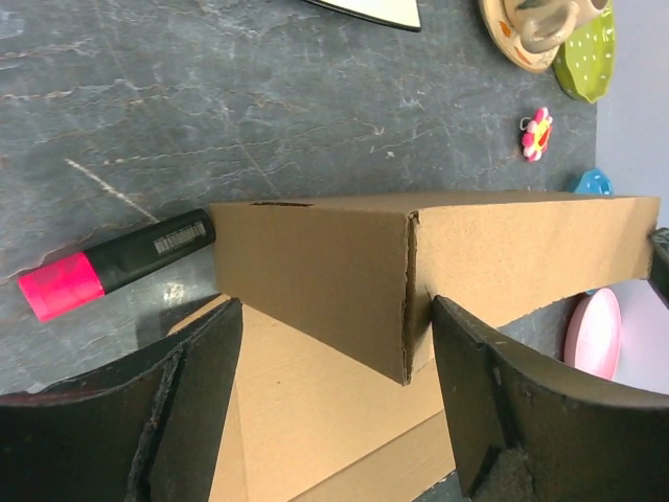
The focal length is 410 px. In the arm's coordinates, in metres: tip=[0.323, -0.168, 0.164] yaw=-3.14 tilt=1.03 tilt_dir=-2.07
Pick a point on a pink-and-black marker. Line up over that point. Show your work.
Pink-and-black marker: pixel (56, 288)
Spot straight below the gripper: (192, 275)
Gap right in the image ≈ -0.076 m
Gap up in the image ≈ -0.001 m
Image right, in the arm's axes = (cos(yaw), sin(yaw)) = (cos(-3.14), sin(-3.14)) = (-1.000, -0.002)
Image up, in the arm's axes = (-sin(yaw), cos(yaw)) = (0.002, -1.000)
Move = gap right · image right + gap up · image up = -0.076 · (-1.000, -0.002) + (-0.001) · (0.002, -1.000) = (0.076, 0.001) m
Target = tip + move = (0.323, -0.168) + (0.076, 0.001) = (0.399, -0.167) m
Distance to move = √(0.076² + 0.001²) = 0.076 m
Lined up already (within 0.02 m)? 0.076 ≥ 0.02, so no
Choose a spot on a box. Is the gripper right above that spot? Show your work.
Box: pixel (347, 269)
Spot straight below the gripper: (192, 275)
Gap right in the image ≈ 0.009 m
Gap up in the image ≈ 0.012 m
Image right, in the arm's axes = (cos(yaw), sin(yaw)) = (cos(-3.14), sin(-3.14)) = (-1.000, -0.002)
Image up, in the arm's axes = (-sin(yaw), cos(yaw)) = (0.002, -1.000)
Move = gap right · image right + gap up · image up = 0.009 · (-1.000, -0.002) + 0.012 · (0.002, -1.000) = (-0.009, -0.012) m
Target = tip + move = (0.323, -0.168) + (-0.009, -0.012) = (0.314, -0.180) m
Distance to move = √((-0.009)² + (-0.012)²) = 0.015 m
Lined up (within 0.02 m)? 0.015 < 0.02, so yes
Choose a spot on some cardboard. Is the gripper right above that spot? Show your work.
Cardboard: pixel (321, 428)
Spot straight below the gripper: (192, 275)
Gap right in the image ≈ 0.108 m
Gap up in the image ≈ -0.136 m
Image right, in the arm's axes = (cos(yaw), sin(yaw)) = (cos(-3.14), sin(-3.14)) = (-1.000, -0.002)
Image up, in the arm's axes = (-sin(yaw), cos(yaw)) = (0.002, -1.000)
Move = gap right · image right + gap up · image up = 0.108 · (-1.000, -0.002) + (-0.136) · (0.002, -1.000) = (-0.108, 0.136) m
Target = tip + move = (0.323, -0.168) + (-0.108, 0.136) = (0.215, -0.032) m
Distance to move = √((-0.108)² + 0.136²) = 0.174 m
Lined up (within 0.02 m)? 0.174 ≥ 0.02, so no
